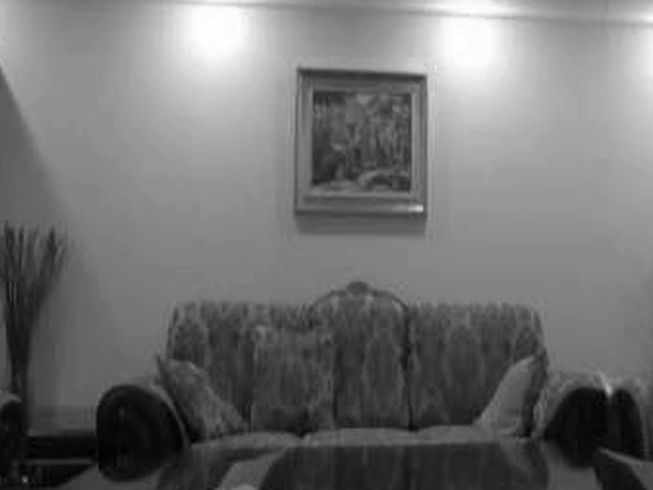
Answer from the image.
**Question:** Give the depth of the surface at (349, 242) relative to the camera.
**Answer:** 3.74 m.

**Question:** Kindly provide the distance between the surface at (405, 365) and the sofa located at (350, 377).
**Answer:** 0.30 m.

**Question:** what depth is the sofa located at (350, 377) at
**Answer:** 3.35 m.

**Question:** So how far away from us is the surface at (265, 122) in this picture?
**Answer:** 3.82 m.

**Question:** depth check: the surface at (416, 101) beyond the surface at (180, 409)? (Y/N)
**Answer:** Y.

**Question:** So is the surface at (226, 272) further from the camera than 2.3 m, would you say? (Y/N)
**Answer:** Y.

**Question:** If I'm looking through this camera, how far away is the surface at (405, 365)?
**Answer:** 3.39 m.

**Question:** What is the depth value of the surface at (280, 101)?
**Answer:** 3.83 m.

